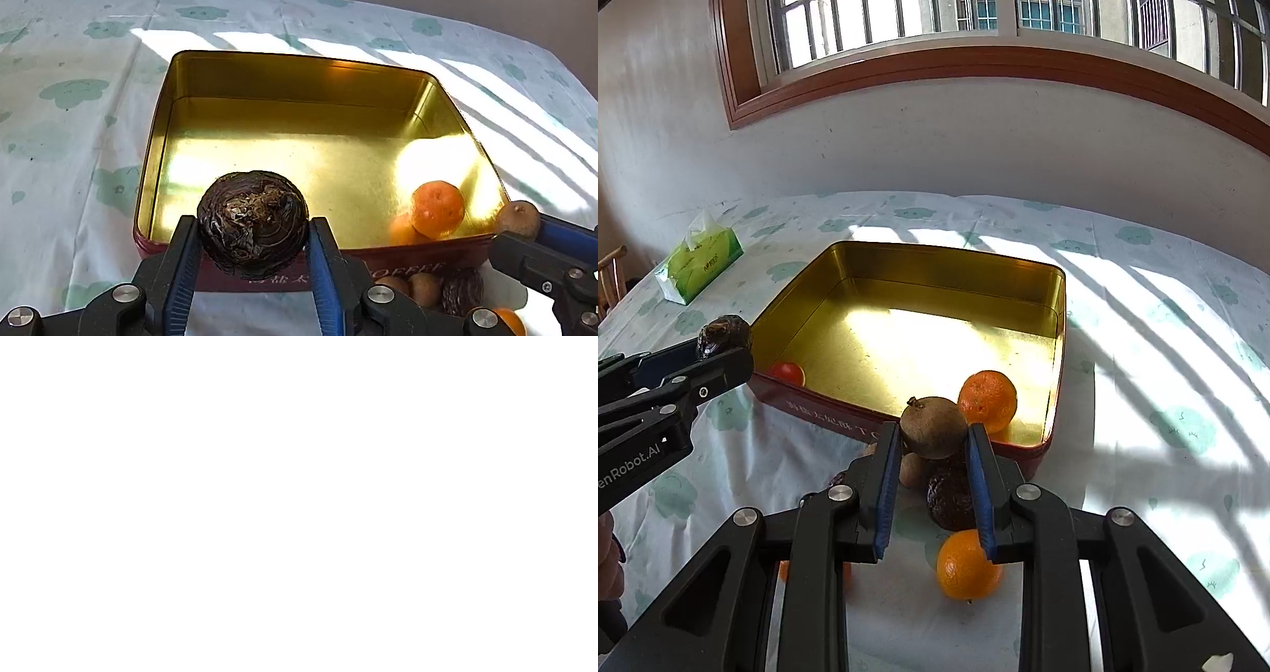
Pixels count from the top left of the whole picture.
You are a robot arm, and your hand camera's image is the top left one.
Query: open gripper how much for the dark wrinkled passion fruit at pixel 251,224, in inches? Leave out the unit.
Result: 1.4
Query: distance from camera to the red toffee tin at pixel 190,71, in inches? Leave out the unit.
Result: 11.5
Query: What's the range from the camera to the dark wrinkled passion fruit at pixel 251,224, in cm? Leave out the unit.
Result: 10.6
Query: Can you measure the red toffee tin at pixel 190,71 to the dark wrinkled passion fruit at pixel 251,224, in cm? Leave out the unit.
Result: 20.8
